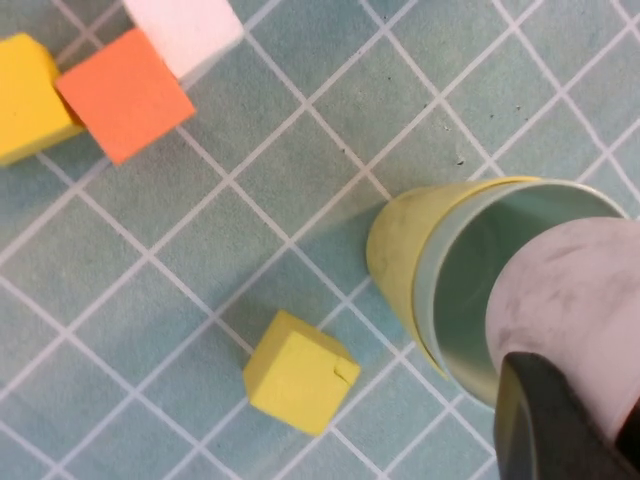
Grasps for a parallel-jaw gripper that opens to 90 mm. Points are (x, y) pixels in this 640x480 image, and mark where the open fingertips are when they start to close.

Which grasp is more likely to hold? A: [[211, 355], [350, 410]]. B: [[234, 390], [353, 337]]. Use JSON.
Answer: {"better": "A", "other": "blocked"}

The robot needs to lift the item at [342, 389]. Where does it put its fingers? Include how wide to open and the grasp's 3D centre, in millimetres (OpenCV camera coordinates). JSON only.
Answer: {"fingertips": [[227, 318], [349, 417]], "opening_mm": 75, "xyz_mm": [-14, 56, 275]}

